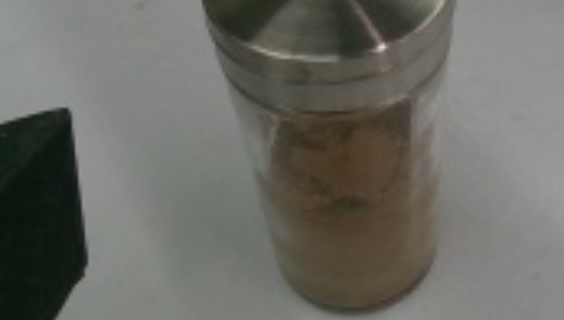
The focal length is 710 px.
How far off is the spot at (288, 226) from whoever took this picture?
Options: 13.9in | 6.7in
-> 6.7in
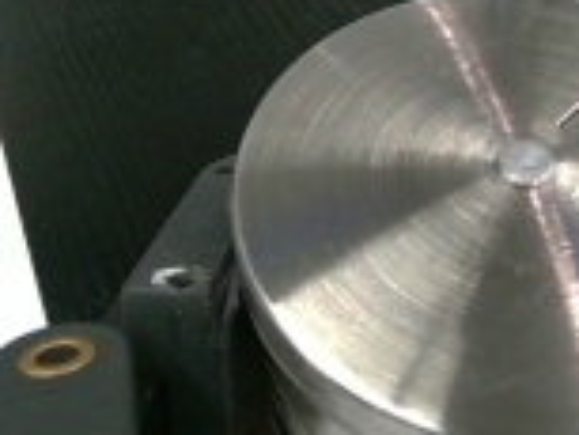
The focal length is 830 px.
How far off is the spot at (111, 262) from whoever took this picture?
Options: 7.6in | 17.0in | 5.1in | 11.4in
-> 7.6in
